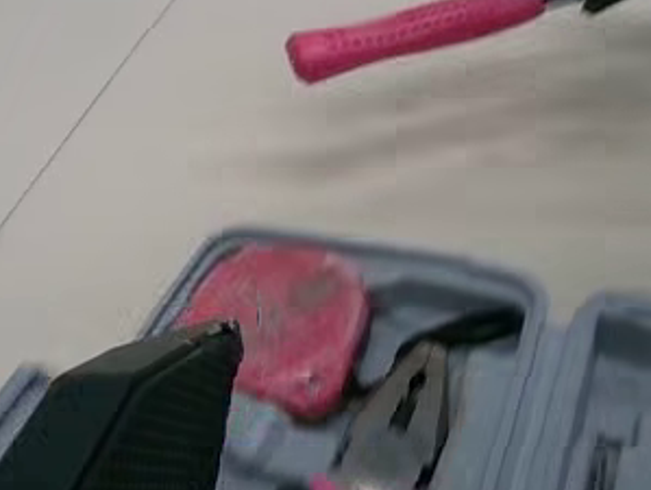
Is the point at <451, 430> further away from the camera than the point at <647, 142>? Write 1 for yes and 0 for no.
0
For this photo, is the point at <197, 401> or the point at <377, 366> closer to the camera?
It looks like the point at <197, 401> is nearer.
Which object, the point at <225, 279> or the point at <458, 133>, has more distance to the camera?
The point at <458, 133> is more distant.
